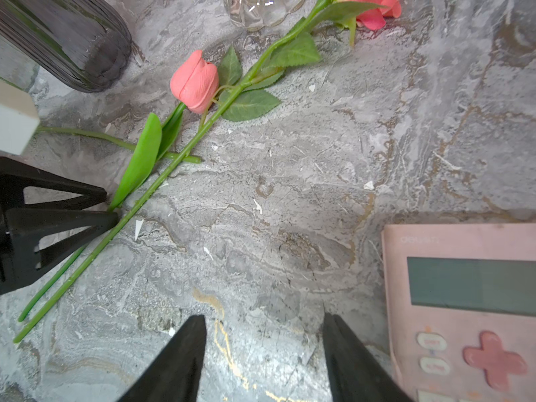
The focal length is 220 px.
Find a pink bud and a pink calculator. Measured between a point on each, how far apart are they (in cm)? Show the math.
Pink bud: pixel (195, 82), depth ≈ 19.1 cm
Pink calculator: pixel (490, 312), depth ≈ 10.9 cm
Offset across the image ≈ 22.2 cm
Depth offset = 19.1 − 10.9 = 8.2 cm
Total distance = √(offset across the image² + depth offset²) = √(22.2² + 8.2²) = 23.7 cm
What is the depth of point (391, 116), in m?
0.159
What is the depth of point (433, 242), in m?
0.123
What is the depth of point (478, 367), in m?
0.106
